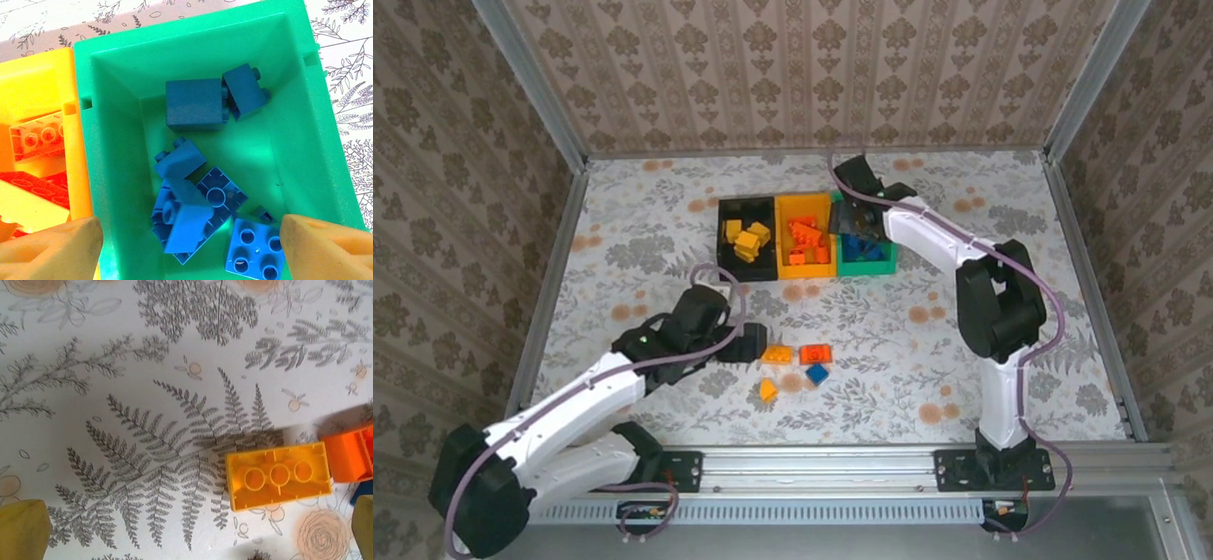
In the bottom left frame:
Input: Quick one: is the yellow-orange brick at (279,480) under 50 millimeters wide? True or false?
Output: true
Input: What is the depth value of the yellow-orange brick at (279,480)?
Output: roughly 182 millimeters
